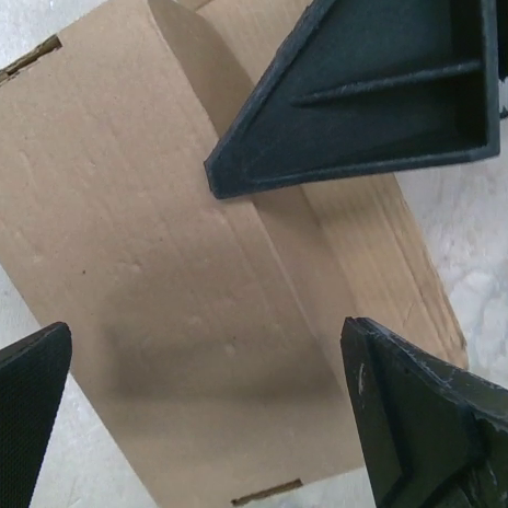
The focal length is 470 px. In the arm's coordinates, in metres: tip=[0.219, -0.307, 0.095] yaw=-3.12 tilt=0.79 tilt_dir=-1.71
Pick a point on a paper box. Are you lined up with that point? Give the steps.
Paper box: pixel (172, 311)
Spot straight below the gripper: (209, 319)
Gap right in the picture ~ -0.012 m
Gap up in the picture ~ 0.002 m
Picture right, in the arm's axes = (cos(yaw), sin(yaw)) = (cos(-3.12), sin(-3.12)) = (-1.000, -0.022)
Picture up, in the arm's axes = (-sin(yaw), cos(yaw)) = (0.022, -1.000)
Move = gap right * picture right + gap up * picture up = -0.012 * (-1.000, -0.022) + 0.002 * (0.022, -1.000) = (0.012, -0.002) m
Target = tip + move = (0.219, -0.307) + (0.012, -0.002) = (0.231, -0.309) m
Distance to move = sqrt(0.012**2 + (-0.002)**2) = 0.012 m
Lined up (within 0.02 m)? 0.012 < 0.02, so yes
